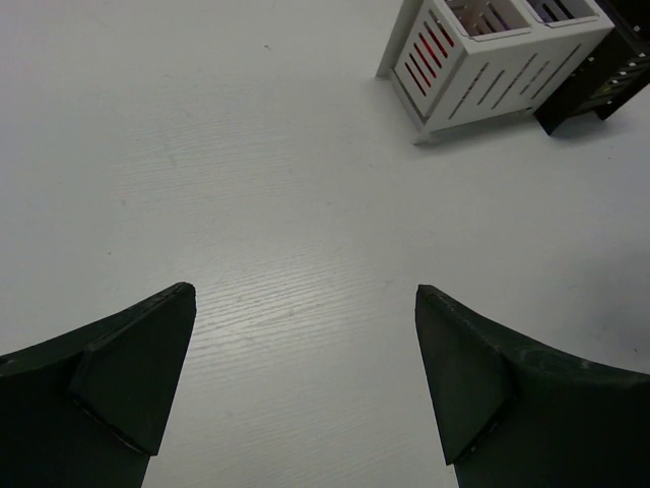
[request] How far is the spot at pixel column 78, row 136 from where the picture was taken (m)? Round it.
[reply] 0.40
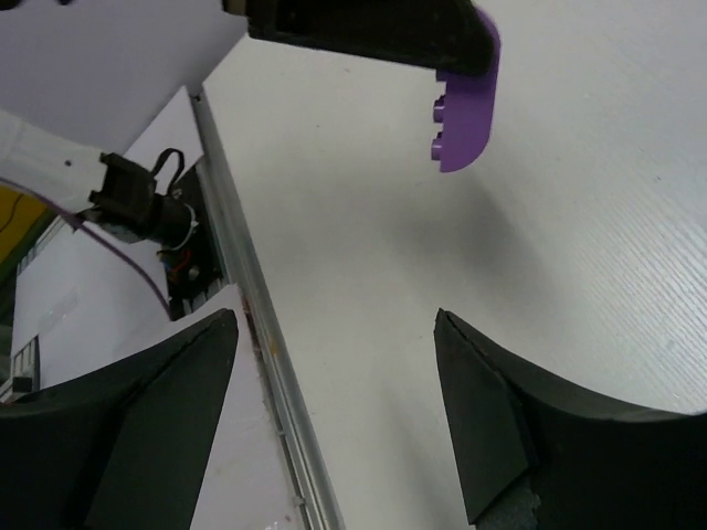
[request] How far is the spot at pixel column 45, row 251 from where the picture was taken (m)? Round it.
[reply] 0.91
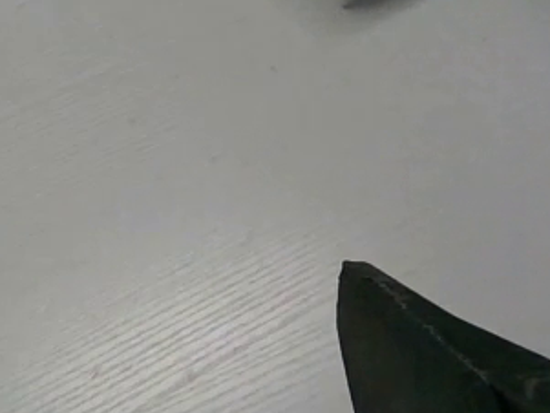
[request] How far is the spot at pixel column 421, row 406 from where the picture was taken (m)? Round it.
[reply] 0.10
